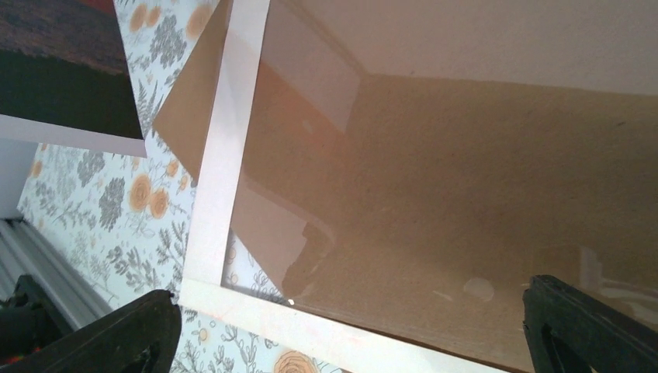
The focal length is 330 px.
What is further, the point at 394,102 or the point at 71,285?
the point at 71,285

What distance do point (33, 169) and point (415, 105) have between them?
63.7 centimetres

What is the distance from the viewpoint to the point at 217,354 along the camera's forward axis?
0.252 m

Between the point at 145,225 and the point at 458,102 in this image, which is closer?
the point at 458,102

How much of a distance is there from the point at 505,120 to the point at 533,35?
4.8 centimetres

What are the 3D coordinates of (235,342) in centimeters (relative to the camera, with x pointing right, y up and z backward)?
(-7.0, -11.3, -24.5)

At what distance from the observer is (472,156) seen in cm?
18.0

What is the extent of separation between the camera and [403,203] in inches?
7.69

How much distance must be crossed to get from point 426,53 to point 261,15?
0.168 m

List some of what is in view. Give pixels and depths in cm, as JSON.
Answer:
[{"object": "glossy brown board", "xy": [465, 170], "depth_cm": 18.0}, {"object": "mat", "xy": [225, 155], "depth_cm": 28.8}]

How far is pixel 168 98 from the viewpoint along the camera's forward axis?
0.356 meters

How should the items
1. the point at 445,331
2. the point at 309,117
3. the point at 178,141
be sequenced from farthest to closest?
the point at 178,141
the point at 309,117
the point at 445,331

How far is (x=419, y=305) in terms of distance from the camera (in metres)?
0.180

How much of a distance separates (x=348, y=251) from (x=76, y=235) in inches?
15.37

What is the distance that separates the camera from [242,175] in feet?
0.891

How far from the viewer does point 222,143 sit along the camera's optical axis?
0.962 feet

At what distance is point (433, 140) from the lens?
193 millimetres

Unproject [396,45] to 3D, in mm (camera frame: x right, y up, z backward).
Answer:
(43, 94, -217)
